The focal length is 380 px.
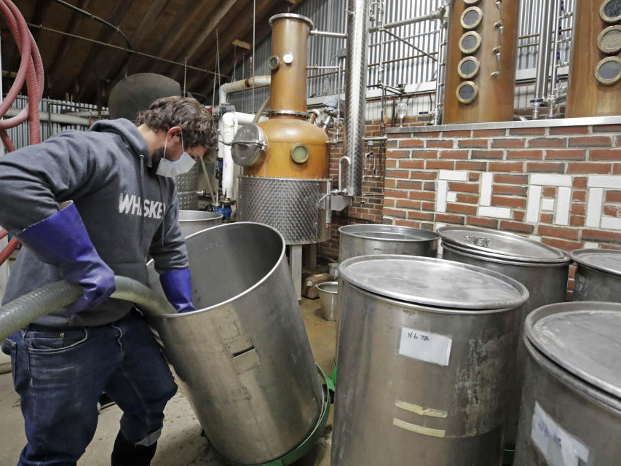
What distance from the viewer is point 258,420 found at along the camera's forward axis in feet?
4.44

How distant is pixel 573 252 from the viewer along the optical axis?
1.55m

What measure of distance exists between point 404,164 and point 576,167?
97 cm

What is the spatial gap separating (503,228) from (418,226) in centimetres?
53

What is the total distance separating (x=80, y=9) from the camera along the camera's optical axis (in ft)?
15.5

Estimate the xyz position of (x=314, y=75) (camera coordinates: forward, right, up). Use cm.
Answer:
(570, 7, 237)

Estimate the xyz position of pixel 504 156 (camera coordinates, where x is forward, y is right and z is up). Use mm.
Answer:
(2132, 1091, 429)

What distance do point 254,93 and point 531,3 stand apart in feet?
14.2

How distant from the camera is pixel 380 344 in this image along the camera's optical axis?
1.02 meters

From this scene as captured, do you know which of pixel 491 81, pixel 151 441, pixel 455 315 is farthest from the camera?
pixel 491 81

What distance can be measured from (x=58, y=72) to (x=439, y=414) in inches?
315

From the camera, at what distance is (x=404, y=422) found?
1.00 metres

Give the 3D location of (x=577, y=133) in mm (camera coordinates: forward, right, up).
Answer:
(1896, 1339, 498)

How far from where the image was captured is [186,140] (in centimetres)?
133

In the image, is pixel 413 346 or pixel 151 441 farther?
pixel 151 441

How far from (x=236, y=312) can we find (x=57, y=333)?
1.71 ft

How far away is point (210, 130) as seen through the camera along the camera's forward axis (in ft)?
4.49

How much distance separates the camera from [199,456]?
172 cm

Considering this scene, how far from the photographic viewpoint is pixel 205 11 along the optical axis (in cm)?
599

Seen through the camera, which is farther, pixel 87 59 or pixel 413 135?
pixel 87 59

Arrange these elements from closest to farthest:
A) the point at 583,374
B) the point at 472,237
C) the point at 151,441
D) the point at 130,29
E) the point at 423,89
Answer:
the point at 583,374, the point at 151,441, the point at 472,237, the point at 423,89, the point at 130,29

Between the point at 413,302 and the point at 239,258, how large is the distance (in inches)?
45.0
